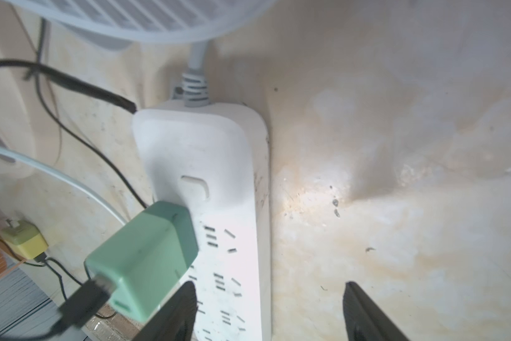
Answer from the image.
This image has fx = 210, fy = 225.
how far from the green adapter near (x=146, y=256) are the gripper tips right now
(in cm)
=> 6.1 cm
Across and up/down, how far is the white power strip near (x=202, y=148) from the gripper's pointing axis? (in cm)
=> left by 3.3 cm, then up by 4.9 cm
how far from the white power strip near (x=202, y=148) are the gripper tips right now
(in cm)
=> 6.5 cm
